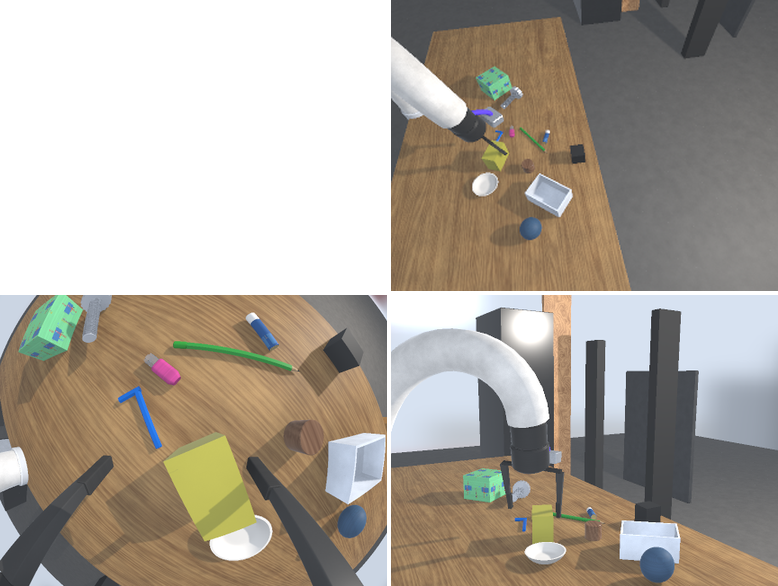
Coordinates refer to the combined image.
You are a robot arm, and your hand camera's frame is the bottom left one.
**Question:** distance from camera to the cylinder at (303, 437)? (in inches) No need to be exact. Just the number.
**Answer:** 4

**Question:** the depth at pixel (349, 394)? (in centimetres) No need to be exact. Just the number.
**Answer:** 13

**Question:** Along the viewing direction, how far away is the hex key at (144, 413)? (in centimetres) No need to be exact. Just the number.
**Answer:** 15

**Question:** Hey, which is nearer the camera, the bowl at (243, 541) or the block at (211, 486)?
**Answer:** block

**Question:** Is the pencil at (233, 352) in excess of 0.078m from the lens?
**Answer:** Yep.

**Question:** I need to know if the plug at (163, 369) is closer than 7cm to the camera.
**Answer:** Nope.

